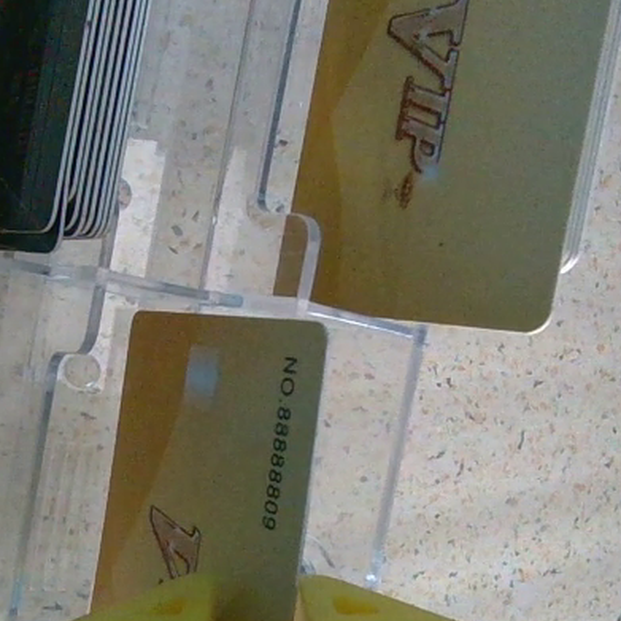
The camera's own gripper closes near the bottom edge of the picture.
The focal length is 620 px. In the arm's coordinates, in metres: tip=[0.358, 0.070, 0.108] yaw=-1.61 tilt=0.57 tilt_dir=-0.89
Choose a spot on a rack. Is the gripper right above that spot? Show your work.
Rack: at (10, 273)
Spot straight below the gripper: (259, 605)
Offset right in the picture ≈ -0.025 m
Offset up in the picture ≈ 0.055 m
Picture right, in the arm's axes = (cos(yaw), sin(yaw)) = (cos(-1.61), sin(-1.61)) = (-0.039, -0.999)
Picture up, in the arm's axes = (-sin(yaw), cos(yaw)) = (0.999, -0.039)
Move = offset right · picture right + offset up · picture up = -0.025 · (-0.039, -0.999) + 0.055 · (0.999, -0.039) = (0.056, 0.023) m
Goal = tip + move = (0.358, 0.070) + (0.056, 0.023) = (0.414, 0.093) m
Length of the move = √(0.056² + 0.023²) = 0.061 m
Lined up (within 0.02 m)? 0.061 ≥ 0.02, so no
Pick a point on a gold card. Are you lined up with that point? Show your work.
Gold card: at (216, 432)
Spot straight below the gripper: (259, 605)
Offset right in the picture ≈ -0.003 m
Offset up in the picture ≈ 0.025 m
Picture right, in the arm's axes = (cos(yaw), sin(yaw)) = (cos(-1.61), sin(-1.61)) = (-0.039, -0.999)
Picture up, in the arm's axes = (-sin(yaw), cos(yaw)) = (0.999, -0.039)
Move = offset right · picture right + offset up · picture up = -0.003 · (-0.039, -0.999) + 0.025 · (0.999, -0.039) = (0.025, 0.002) m
Goal = tip + move = (0.358, 0.070) + (0.025, 0.002) = (0.383, 0.072) m
Length of the move = √(0.025² + 0.002²) = 0.025 m
Lined up (within 0.02 m)? 0.025 ≥ 0.02, so no
